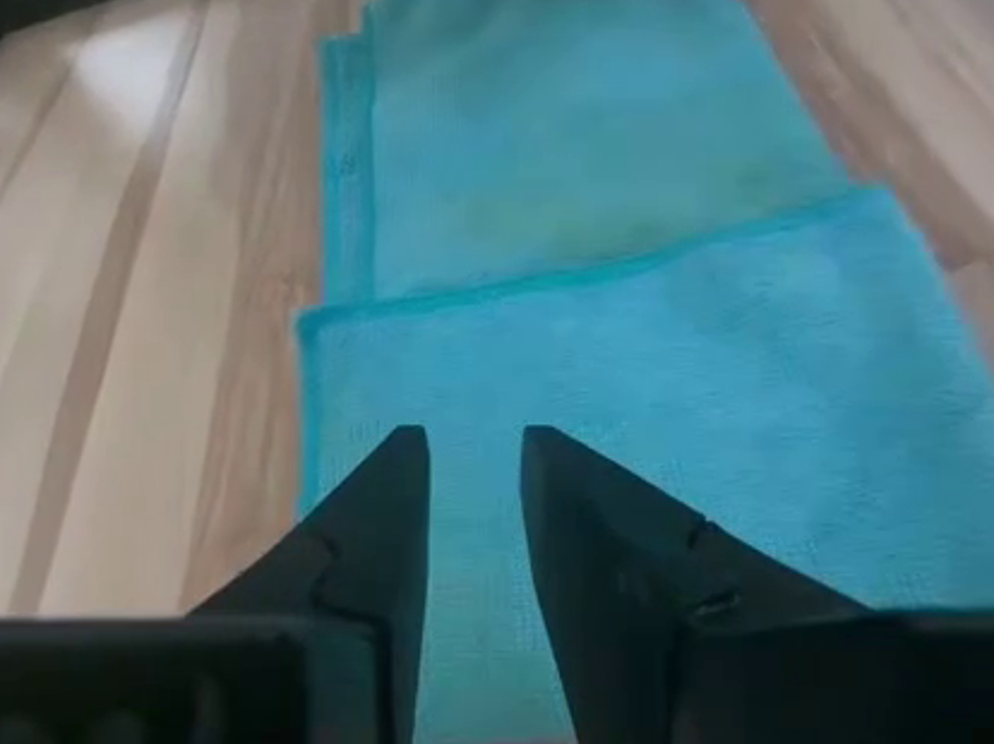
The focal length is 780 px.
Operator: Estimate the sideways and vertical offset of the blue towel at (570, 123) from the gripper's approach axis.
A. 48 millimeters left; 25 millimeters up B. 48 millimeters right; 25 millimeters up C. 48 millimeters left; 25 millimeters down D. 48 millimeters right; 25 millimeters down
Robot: B.
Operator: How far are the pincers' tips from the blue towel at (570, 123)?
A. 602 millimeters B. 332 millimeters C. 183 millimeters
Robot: C.
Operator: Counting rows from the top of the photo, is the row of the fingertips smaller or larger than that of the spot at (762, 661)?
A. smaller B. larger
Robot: A.
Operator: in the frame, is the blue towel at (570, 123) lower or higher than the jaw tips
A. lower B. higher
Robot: B.
